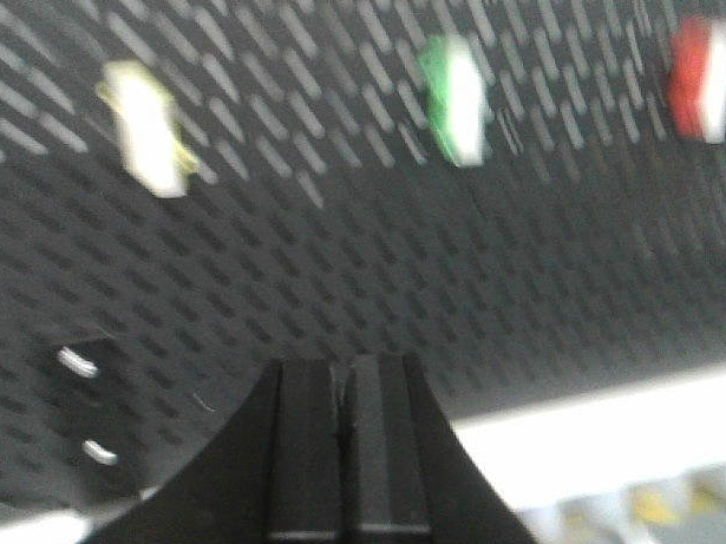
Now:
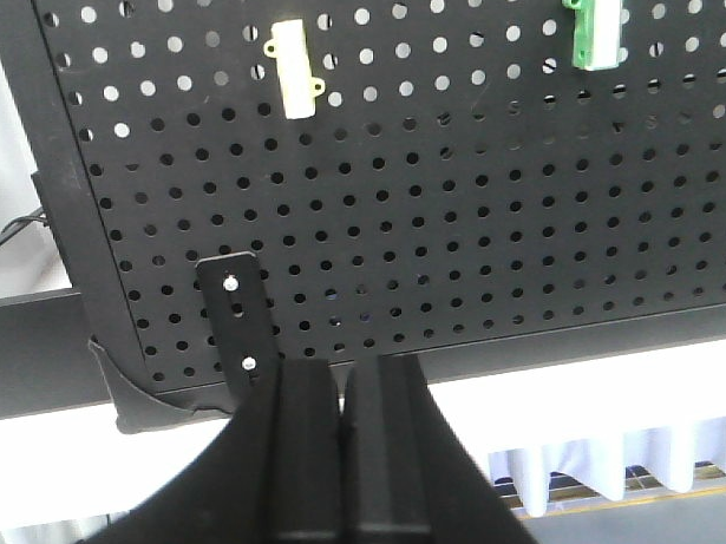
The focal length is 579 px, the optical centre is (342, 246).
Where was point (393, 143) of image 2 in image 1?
[272, 224]
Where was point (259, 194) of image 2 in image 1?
[122, 271]
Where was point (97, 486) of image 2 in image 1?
out of view
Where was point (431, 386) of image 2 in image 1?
hidden
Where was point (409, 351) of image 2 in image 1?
hidden
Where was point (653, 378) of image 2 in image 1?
[523, 456]
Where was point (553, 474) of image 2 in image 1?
hidden
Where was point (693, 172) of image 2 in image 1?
[555, 259]
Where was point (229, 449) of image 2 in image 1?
on the gripper
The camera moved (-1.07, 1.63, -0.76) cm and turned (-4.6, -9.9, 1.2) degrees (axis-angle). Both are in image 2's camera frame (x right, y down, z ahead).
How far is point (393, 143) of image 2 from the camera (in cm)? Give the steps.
Same point in image 1: (272, 224)
Lens distortion: small
With the camera's turn undone = (272, 224) rotated by (4.6, 9.9, -1.2) degrees = (371, 178)
Disparity in y = 178 − 143 = 35 px
Pixels from centre = 178 − 246 = -68 px
Depth = (focal length × move down − pixels from centre × move ahead) / disparity = (579 × 1.63 − (-68) × (-0.76)) / 35 = (943.77 − 51.68) / 35 = 892.09 / 35 = 25.5 cm
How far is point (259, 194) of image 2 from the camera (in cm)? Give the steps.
Same point in image 1: (122, 271)
Lens distortion: small
With the camera's turn undone = (122, 271) rotated by (4.6, 9.9, -1.2) degrees = (231, 228)
Disparity in y = 228 − 194 = 34 px
Pixels from centre = 228 − 246 = -18 px
Depth = (focal length × move down − pixels from centre × move ahead) / disparity = (579 × 1.63 − (-18) × (-0.76)) / 34 = (943.77 − 13.68) / 34 = 930.09 / 34 = 27.4 cm
